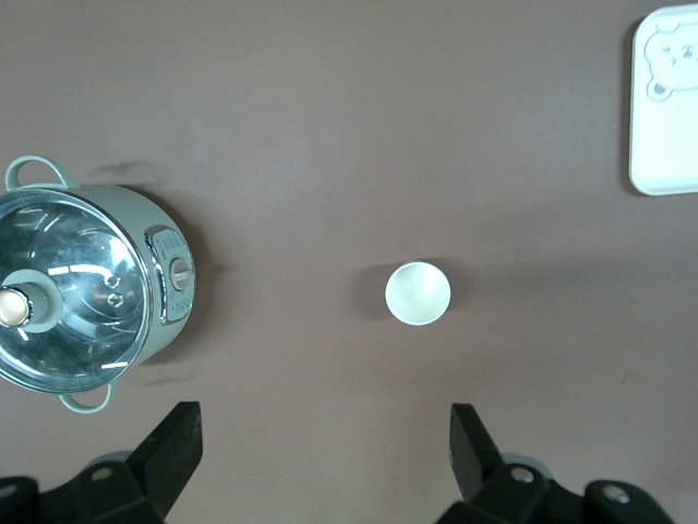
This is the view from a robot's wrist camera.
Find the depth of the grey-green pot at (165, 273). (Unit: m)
0.492 metres
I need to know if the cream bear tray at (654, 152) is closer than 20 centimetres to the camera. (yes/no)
no
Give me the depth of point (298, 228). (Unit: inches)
23.0 inches
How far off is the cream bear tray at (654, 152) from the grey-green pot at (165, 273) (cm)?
63.0 centimetres
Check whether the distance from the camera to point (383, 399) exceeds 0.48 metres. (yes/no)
yes
